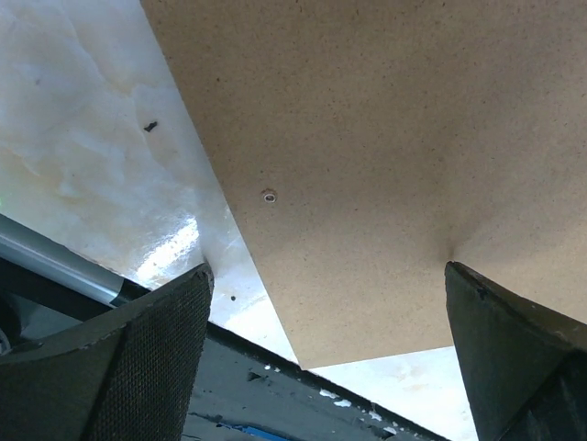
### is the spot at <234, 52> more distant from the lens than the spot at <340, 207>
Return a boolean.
false

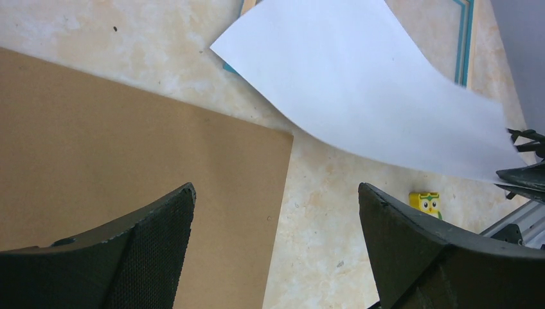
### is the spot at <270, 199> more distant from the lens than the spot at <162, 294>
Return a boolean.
true

